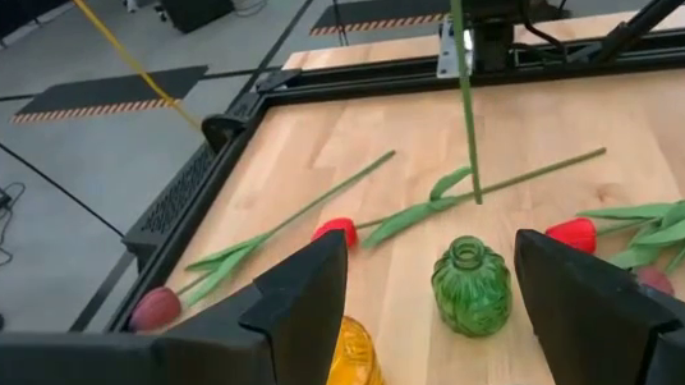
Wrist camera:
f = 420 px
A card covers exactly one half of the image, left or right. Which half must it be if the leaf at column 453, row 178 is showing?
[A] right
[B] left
[B] left
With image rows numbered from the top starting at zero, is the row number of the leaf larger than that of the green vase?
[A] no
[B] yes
[A] no
